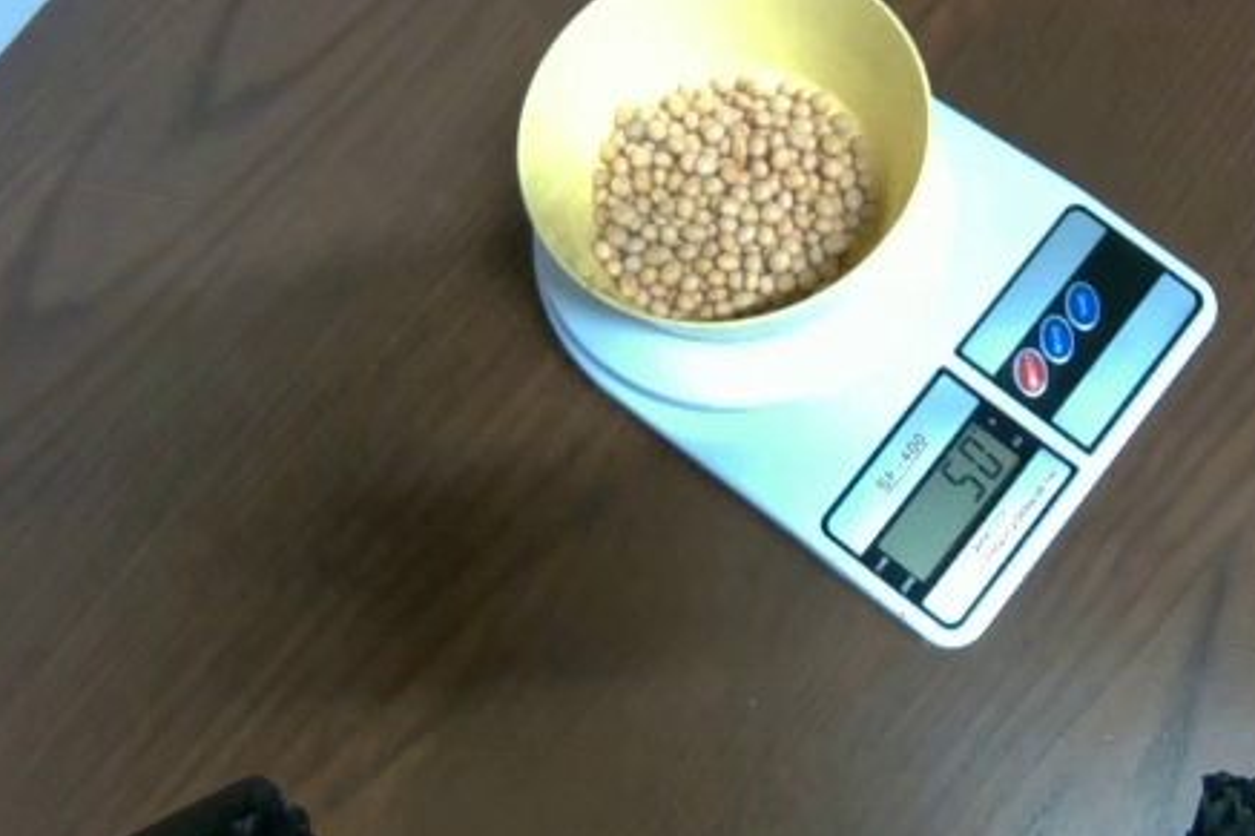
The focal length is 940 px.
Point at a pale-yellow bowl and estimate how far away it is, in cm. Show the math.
Location: (641, 44)
Edges: (521, 168), (923, 168)
Size in pixels = 923 - 521 = 402 px
Actual size: about 11.7 cm
Distance from the camera = focal length * actual size / size in pixels = 940 * 11.7 / 402 = 27.4 cm
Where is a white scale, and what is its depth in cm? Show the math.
Location: (914, 426)
Edges: (727, 482), (989, 133)
Size in pixels = sqrt((989 - 727)^2 + (482 - 133)^2) = 436 px
Actual size: about 15.1 cm
Distance from the camera = focal length * actual size / size in pixels = 940 * 15.1 / 436 = 32.6 cm
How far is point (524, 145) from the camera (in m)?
0.270
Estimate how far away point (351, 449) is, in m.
0.346
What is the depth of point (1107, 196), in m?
0.334
